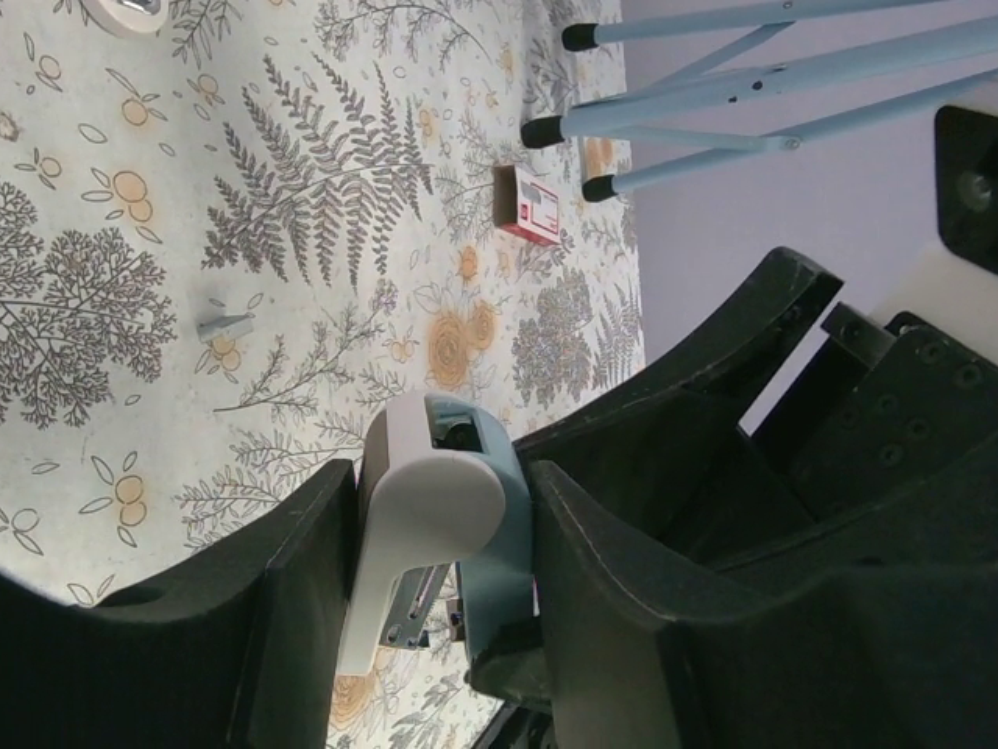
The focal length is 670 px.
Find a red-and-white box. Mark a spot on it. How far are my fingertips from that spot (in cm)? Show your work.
Where the fingertips would meet: pixel (444, 466), depth ≈ 14.9 cm
Red-and-white box: pixel (526, 203), depth ≈ 42.0 cm
Ahead = object depth - fingertip depth = 42.0 - 14.9 = 27.1 cm
Right of the fingertips ≈ 4.7 cm
Down from the fingertips ≈ -13.0 cm
Total distance = √(ahead² + right² + down²) = √(27.1² + 4.7² + (-13.0)²) = 30.4 cm
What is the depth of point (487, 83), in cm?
40.8
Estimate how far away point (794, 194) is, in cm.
64.6
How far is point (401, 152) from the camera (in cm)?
33.6
